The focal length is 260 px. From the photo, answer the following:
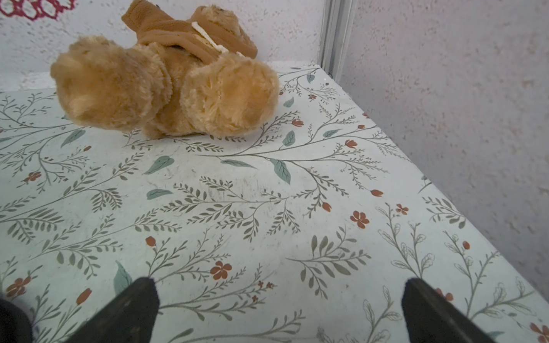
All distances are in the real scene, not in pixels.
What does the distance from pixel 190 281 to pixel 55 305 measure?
89mm

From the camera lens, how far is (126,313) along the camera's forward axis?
0.082 m

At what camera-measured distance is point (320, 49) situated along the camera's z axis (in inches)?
19.67

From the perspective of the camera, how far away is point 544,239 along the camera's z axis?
0.235m

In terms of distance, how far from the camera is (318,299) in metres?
0.200

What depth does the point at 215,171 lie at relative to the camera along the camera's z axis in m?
0.281

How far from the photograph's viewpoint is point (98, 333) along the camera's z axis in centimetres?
7.3

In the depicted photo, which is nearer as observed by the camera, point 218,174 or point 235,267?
point 235,267

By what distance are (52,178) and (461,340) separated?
1.099ft

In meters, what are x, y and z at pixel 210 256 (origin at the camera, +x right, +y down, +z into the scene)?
(-0.051, 0.063, 0.218)

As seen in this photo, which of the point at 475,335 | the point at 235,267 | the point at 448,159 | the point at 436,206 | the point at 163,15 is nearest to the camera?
the point at 475,335

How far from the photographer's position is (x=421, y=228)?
0.800 ft

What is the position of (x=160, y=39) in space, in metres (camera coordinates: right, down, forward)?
(-0.123, -0.134, 0.272)

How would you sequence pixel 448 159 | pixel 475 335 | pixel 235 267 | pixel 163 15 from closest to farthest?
1. pixel 475 335
2. pixel 235 267
3. pixel 448 159
4. pixel 163 15

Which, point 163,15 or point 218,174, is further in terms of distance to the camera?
point 163,15

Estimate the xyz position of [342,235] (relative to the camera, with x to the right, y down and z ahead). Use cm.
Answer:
(6.1, 5.2, 23.6)

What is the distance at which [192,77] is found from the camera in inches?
8.92

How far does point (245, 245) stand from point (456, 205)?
264 millimetres

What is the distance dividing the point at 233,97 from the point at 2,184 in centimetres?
24.1

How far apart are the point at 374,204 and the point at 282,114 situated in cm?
16.9

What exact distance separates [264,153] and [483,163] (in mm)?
236

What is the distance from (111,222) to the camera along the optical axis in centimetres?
23.5

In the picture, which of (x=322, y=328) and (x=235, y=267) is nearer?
(x=322, y=328)
